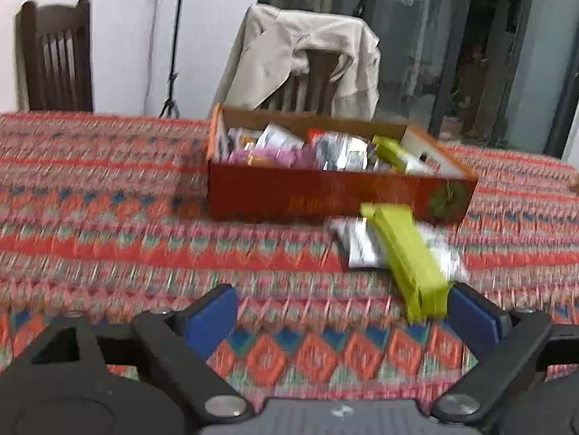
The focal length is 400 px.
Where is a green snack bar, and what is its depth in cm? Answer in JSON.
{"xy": [409, 258], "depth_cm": 34.9}
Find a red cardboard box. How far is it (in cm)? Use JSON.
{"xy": [326, 199], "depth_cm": 42.9}
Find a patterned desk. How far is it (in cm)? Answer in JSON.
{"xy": [80, 220], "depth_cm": 34.2}
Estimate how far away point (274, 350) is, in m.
0.263
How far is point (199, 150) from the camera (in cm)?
56.6
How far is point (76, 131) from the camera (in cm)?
55.1
